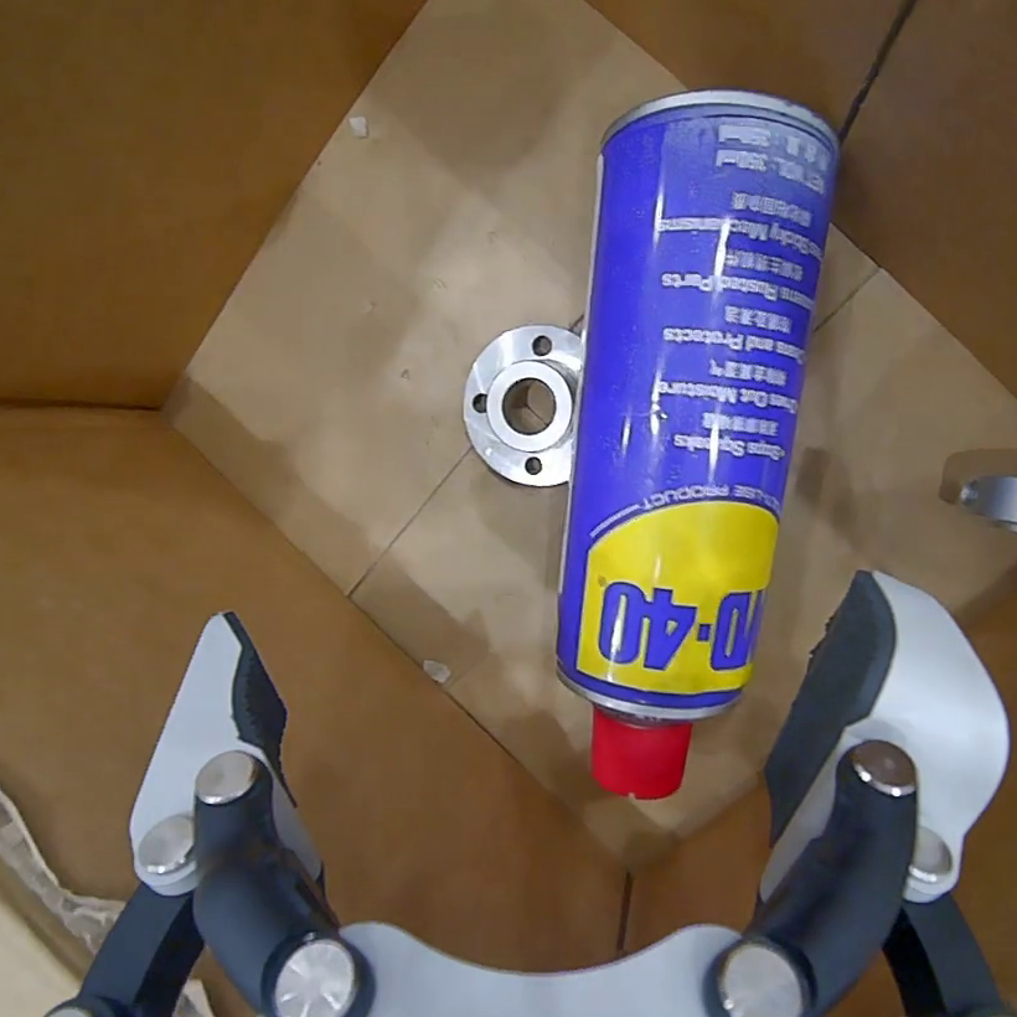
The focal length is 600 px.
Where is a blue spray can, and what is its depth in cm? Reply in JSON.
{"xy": [706, 396], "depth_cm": 15.4}
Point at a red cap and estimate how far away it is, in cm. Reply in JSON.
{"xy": [643, 759], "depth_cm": 19.1}
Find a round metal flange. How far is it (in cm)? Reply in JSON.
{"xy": [519, 401], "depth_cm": 22.2}
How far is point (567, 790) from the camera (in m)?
0.254
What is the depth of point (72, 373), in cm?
20.2
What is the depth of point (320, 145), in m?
0.217
